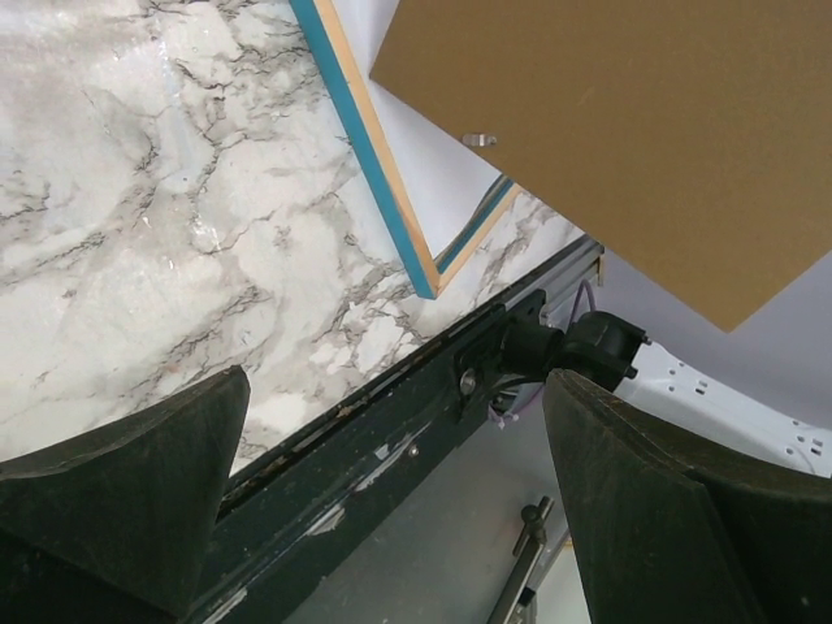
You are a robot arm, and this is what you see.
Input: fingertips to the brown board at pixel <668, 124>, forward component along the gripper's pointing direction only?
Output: 7.2 in in the pointing direction.
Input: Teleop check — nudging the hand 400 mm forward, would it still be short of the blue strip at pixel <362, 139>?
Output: No.
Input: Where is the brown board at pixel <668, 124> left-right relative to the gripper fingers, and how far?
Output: For the brown board at pixel <668, 124>: 5.8 in right.
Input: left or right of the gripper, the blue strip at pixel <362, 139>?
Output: Left, judging by the image.
